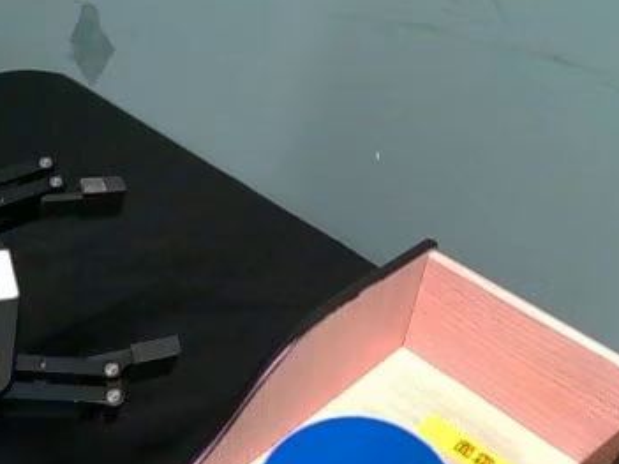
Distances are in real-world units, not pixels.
As the crow flies, the point at (346, 389) to the point at (311, 364) is 4.3cm.
The point at (445, 87) appears at a camera distance of 43.0cm.
The Euclidean distance from the point at (445, 87) to the point at (20, 394) measures 30.5cm.
From the point at (244, 321) to the point at (365, 258) it is 12.3cm.
